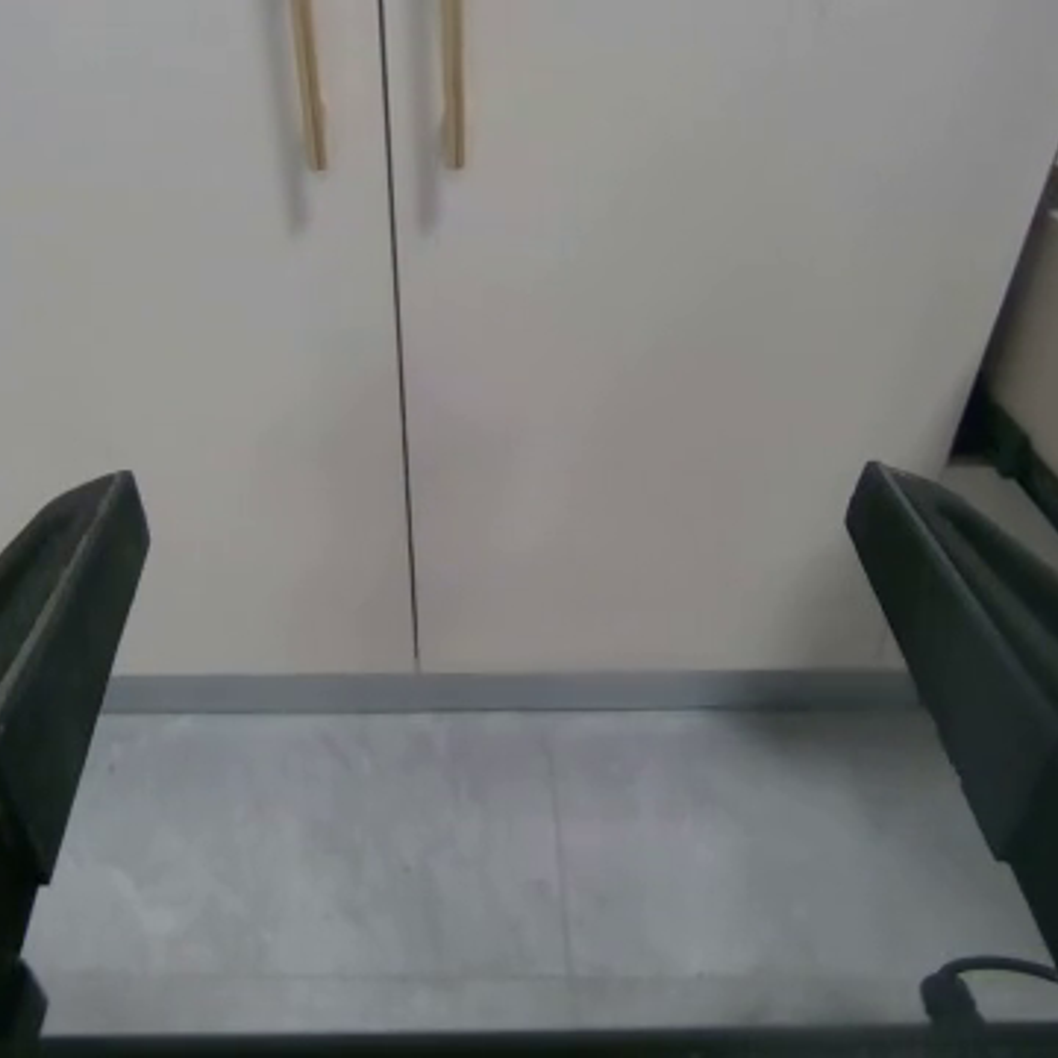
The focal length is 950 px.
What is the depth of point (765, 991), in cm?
75.7
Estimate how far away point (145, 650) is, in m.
0.852
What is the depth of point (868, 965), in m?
0.774
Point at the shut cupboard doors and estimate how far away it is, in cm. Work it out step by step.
Pixel: (674, 324)
Opposite edges: (404, 335), (985, 335)
Span in pixels = 985 - 404 = 581 px
Physical span ≈ 41.1 cm
Distance = focal length × physical span / span in pixels = 950 × 41.1 / 581 = 67.2 cm
